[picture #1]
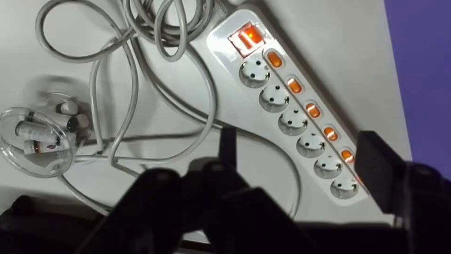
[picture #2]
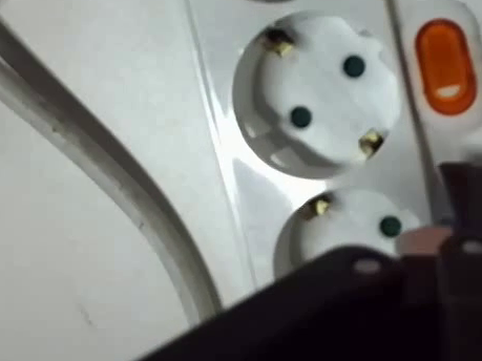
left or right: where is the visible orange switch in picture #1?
right
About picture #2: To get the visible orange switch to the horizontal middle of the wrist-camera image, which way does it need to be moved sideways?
left
